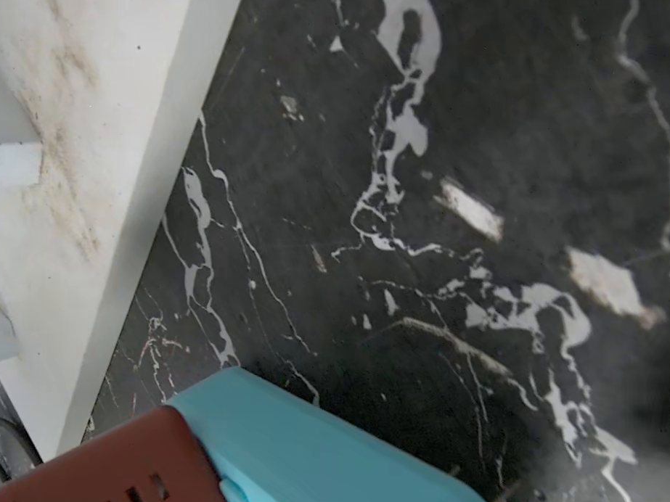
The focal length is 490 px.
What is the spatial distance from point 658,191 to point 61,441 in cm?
38.3

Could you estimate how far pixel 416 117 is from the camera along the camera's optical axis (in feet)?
0.408

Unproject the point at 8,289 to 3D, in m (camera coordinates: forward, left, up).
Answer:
(0.335, 0.194, -0.025)

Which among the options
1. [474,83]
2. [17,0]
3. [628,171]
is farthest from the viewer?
[17,0]

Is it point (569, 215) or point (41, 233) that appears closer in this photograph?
point (569, 215)

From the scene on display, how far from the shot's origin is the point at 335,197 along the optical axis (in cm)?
14.9

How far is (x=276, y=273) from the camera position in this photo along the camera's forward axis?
176 mm

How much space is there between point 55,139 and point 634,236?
0.232m

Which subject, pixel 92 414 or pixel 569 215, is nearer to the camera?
pixel 569 215

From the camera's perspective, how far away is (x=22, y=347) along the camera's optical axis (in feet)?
1.141

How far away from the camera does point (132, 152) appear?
20.0 centimetres

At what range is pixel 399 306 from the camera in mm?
139

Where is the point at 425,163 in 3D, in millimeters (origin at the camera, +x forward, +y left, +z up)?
(125, -24, 20)

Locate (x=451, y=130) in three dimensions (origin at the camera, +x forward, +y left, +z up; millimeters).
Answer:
(118, -29, 27)

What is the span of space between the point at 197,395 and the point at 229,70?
3.98 inches

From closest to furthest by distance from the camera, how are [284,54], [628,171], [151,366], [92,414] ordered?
[628,171]
[284,54]
[151,366]
[92,414]

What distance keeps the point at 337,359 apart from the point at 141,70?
0.111 metres

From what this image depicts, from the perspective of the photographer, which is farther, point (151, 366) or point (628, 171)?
point (151, 366)

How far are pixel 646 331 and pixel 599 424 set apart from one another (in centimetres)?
2.4

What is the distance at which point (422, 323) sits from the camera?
0.134 metres

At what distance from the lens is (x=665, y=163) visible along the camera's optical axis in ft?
0.281

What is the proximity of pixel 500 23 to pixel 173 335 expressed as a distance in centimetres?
19.2

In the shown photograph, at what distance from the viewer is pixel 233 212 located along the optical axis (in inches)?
7.41
